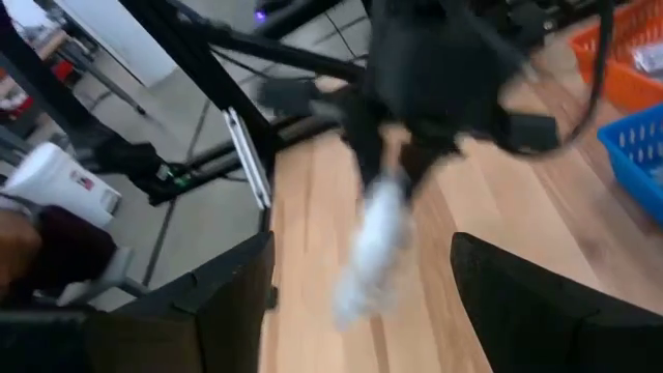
Question: Suppose the image is mirrored so that its left and right trade places. Is the blue bin seen at (632, 138) then on the left or right side? Answer in JSON.
Answer: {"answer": "left"}

Question: If this photo were flipped left-to-right, on which side would the orange bin seen at (634, 91) appear, left or right? Answer in JSON.
Answer: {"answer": "left"}

